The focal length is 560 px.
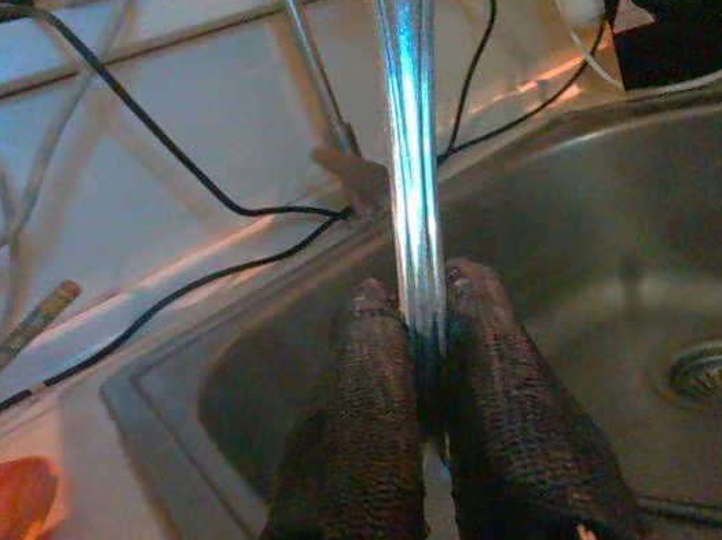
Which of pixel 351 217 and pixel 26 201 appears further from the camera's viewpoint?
pixel 351 217

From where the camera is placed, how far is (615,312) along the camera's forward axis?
54.7cm

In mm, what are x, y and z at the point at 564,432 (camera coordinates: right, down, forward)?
(22, 18, 60)

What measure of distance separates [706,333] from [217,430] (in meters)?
0.435

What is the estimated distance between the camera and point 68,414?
36.7cm

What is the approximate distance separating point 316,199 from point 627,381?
0.325 m

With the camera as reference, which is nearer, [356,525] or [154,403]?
[356,525]

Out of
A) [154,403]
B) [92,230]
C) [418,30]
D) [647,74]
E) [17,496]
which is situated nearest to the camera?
[418,30]

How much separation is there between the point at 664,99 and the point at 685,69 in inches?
1.60

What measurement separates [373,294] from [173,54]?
429 mm

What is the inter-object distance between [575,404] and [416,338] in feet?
0.098

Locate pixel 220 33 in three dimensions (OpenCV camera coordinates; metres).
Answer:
(-0.118, -0.198, 0.471)

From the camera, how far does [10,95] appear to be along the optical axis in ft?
1.290

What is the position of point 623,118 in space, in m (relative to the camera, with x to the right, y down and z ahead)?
(0.251, -0.144, 0.523)

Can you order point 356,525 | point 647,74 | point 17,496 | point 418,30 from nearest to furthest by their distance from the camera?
point 356,525, point 418,30, point 17,496, point 647,74

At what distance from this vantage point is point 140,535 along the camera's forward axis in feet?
0.743

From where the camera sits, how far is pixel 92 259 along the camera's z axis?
0.439 meters

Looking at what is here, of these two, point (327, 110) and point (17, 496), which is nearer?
point (17, 496)

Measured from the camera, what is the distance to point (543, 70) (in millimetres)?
699

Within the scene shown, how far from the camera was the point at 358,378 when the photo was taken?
7.0 centimetres

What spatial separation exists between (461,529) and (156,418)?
0.283 metres

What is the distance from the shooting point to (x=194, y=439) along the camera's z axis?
0.918 ft

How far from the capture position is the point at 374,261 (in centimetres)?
46.0
